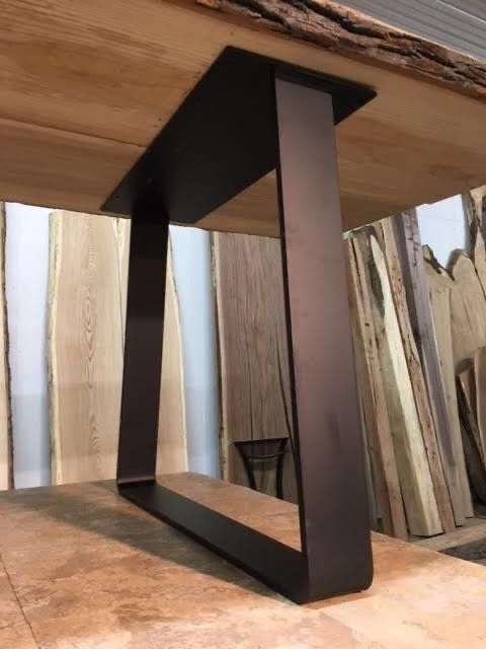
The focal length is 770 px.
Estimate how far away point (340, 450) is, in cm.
193.8
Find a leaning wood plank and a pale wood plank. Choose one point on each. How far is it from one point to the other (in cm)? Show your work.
Leaning wood plank: pixel (429, 347), depth ≈ 432.3 cm
Pale wood plank: pixel (416, 374), depth ≈ 410.1 cm
Offset across the image ≈ 18.6 cm
Depth offset = 432.3 - 410.1 = 22.2 cm
Straight-line distance = √(offset across the image² + depth offset²) = √(18.6² + 22.2²) = 29.0 cm
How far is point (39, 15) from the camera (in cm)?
184.5
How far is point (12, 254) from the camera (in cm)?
360.9
